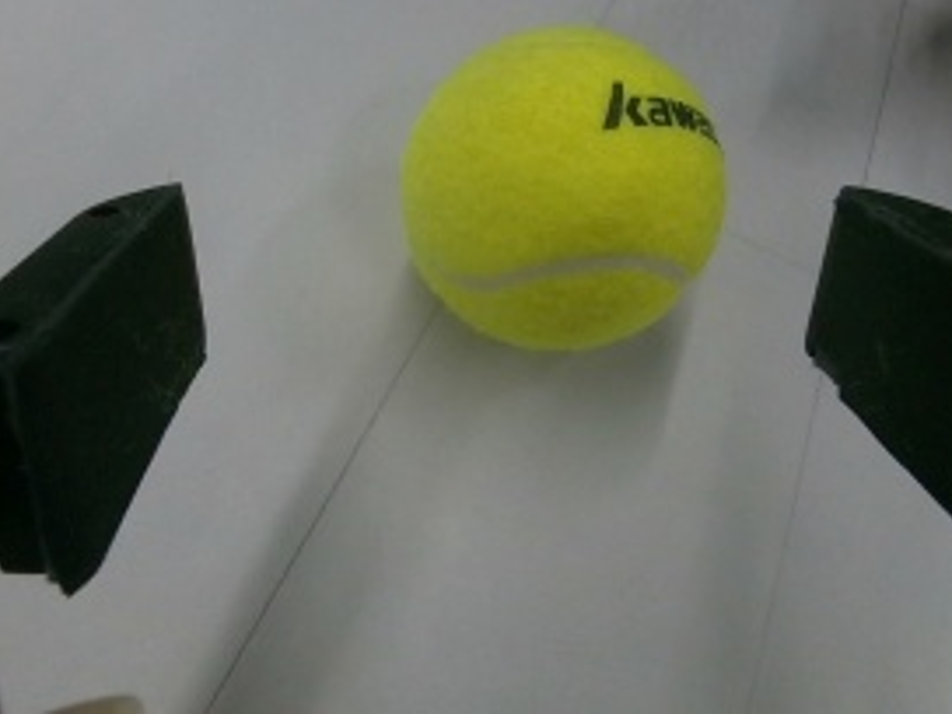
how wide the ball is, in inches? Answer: Roughly 2.4 inches.
